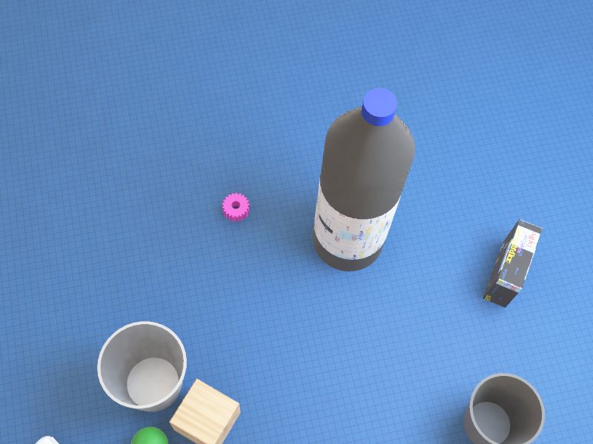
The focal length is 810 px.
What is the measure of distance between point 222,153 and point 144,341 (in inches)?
10.91

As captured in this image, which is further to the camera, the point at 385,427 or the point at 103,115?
the point at 103,115

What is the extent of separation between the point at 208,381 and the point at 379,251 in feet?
0.82

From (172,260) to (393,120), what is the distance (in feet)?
1.21

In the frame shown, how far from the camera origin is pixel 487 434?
2.982ft

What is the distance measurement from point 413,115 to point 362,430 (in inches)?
16.46

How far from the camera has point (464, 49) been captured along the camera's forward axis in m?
1.12

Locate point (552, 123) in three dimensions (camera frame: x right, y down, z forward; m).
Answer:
(0.340, -0.131, 1.081)

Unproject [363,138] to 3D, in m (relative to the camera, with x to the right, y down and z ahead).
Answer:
(0.061, -0.076, 0.745)

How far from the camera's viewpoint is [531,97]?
1097mm

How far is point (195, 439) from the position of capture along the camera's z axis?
0.86 meters

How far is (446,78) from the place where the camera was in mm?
1104

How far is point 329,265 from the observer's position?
0.99m

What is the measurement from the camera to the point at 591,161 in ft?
3.48

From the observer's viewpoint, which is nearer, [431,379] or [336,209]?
[336,209]

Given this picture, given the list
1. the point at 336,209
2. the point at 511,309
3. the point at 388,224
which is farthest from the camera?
the point at 511,309

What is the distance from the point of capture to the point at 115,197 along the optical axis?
39.99 inches
